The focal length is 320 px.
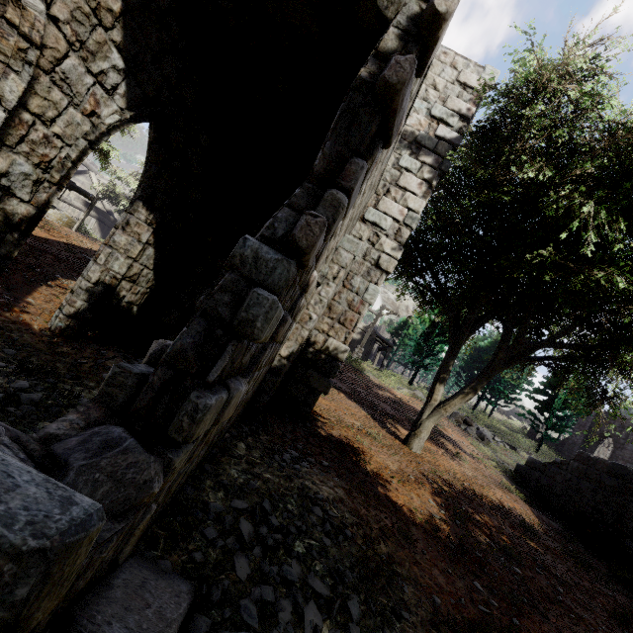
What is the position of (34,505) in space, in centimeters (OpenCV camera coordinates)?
(-96, 65, 108)

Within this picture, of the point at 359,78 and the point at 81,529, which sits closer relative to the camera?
the point at 81,529

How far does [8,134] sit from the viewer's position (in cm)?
318

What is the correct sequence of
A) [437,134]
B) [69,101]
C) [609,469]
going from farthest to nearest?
[609,469]
[437,134]
[69,101]

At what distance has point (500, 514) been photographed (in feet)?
25.2

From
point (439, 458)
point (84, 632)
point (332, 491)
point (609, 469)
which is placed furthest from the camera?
point (609, 469)

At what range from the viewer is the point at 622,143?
680 centimetres

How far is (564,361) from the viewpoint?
30.7 feet

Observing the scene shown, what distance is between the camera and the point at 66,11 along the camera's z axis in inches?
122

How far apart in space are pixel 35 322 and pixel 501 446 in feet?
71.5

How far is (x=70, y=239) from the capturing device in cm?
1012

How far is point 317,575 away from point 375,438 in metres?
5.42

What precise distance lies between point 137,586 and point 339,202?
331cm

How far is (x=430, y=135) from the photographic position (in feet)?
26.8

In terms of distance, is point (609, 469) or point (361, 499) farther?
point (609, 469)

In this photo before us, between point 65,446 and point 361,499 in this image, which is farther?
point 361,499

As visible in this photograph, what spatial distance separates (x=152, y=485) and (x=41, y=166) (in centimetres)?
389

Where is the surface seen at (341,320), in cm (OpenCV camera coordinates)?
(61, 11, 759)

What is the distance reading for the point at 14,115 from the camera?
3148 millimetres

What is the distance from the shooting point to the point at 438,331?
2934cm

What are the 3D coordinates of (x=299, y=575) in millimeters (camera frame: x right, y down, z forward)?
(-170, 2538, 3105)

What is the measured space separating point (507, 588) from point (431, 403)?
4722 mm

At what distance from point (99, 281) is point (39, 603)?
5.60 meters
